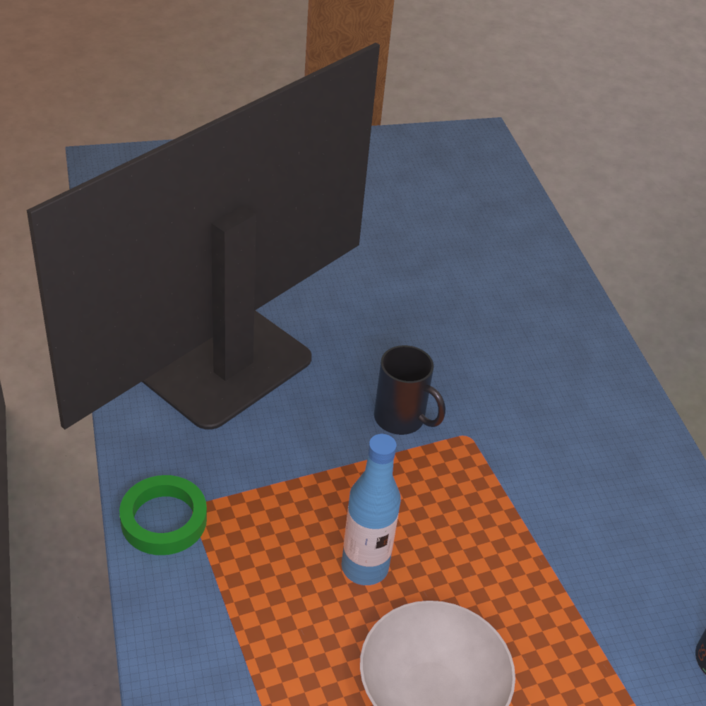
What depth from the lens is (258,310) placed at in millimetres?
1714

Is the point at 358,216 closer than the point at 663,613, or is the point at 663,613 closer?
the point at 663,613

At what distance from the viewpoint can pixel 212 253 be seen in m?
1.443

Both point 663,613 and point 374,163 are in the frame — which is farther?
point 374,163

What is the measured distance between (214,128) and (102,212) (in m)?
0.175

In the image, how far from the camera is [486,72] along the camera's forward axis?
3588mm

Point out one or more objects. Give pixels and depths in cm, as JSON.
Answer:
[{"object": "mug", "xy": [403, 397], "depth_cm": 149.9}, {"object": "monitor", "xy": [205, 250], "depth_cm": 143.3}]

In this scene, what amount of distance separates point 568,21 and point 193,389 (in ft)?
9.150

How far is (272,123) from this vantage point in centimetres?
139.9

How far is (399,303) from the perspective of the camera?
175.1 centimetres

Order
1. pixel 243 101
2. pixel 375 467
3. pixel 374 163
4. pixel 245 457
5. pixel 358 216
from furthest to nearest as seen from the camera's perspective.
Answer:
pixel 243 101, pixel 374 163, pixel 358 216, pixel 245 457, pixel 375 467

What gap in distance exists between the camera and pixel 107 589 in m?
2.098

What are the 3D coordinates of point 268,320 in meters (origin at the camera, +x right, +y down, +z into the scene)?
(-0.128, -0.050, 1.685)

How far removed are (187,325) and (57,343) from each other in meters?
0.221

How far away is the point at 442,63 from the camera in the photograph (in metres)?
3.608

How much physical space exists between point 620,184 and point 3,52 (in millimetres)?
1925

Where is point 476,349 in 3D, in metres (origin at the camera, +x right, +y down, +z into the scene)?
(0.188, -0.006, 1.690)

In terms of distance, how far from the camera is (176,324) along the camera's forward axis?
4.825ft
